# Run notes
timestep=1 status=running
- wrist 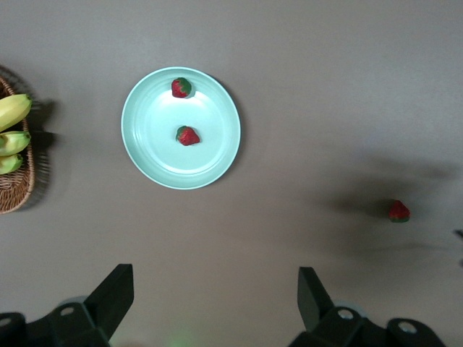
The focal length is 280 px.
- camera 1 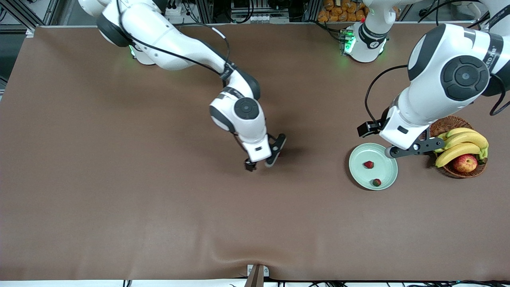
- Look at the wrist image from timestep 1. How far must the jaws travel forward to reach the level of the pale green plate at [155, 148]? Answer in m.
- About 0.332 m
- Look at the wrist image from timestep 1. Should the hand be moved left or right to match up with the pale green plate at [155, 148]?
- Left
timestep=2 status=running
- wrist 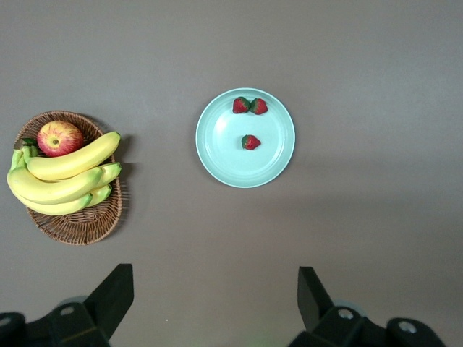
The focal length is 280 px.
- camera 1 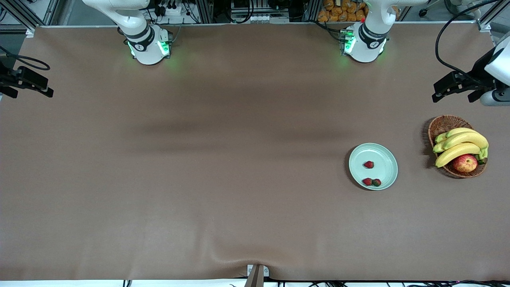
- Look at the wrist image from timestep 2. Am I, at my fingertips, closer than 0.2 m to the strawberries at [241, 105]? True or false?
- False
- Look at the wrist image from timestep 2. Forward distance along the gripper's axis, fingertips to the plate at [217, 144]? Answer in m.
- About 0.428 m
